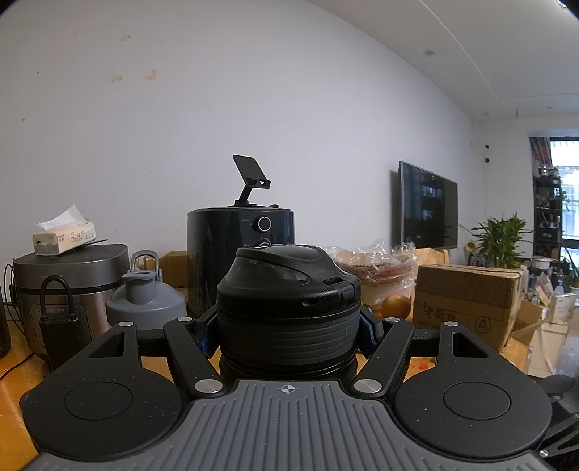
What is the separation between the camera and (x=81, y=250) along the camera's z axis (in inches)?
16.04

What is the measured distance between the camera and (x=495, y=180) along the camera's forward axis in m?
2.462

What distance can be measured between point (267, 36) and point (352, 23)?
2.450ft

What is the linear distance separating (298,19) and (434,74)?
4.603ft

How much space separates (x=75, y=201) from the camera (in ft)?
2.293

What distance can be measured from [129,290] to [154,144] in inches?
31.47

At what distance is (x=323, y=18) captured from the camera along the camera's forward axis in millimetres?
1191

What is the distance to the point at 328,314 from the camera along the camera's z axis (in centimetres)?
9.6

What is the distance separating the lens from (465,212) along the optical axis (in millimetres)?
2318

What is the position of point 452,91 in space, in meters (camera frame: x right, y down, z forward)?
(1.610, -1.497, 1.966)

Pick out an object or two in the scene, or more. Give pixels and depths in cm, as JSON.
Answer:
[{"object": "rice cooker", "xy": [90, 271], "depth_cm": 34.5}, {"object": "cardboard box", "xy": [467, 301], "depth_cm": 45.3}, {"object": "black shaker bottle", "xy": [288, 308], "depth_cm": 9.3}, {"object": "grey bottle", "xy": [147, 297], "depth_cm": 23.6}]

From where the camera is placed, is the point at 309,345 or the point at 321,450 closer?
the point at 321,450

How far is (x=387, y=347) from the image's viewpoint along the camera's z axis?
0.261 feet

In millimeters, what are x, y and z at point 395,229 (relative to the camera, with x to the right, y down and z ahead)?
(678, -91, 1613)

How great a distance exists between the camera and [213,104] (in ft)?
3.082

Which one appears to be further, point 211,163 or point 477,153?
point 477,153

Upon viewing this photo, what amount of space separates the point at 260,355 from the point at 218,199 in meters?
0.958

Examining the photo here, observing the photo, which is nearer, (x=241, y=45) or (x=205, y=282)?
(x=205, y=282)
